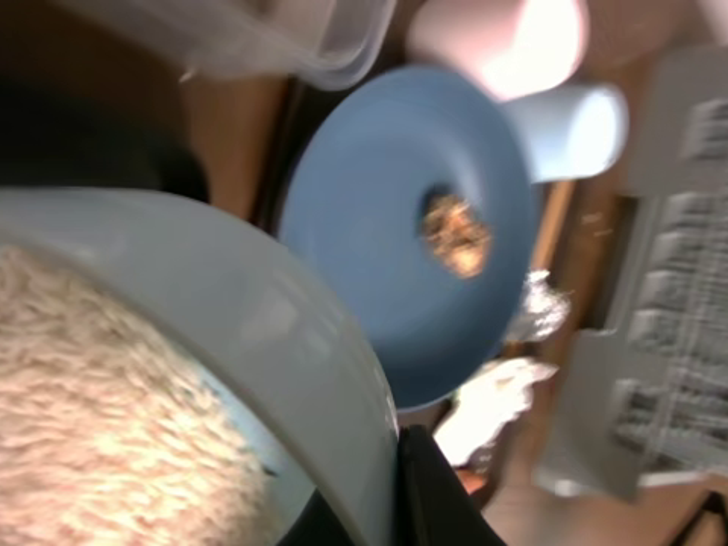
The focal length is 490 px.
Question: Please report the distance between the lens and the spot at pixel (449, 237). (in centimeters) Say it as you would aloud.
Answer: thirty-three centimetres

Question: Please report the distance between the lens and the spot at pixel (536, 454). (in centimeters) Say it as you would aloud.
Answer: fifty centimetres

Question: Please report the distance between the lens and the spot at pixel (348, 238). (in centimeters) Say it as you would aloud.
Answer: thirty-one centimetres

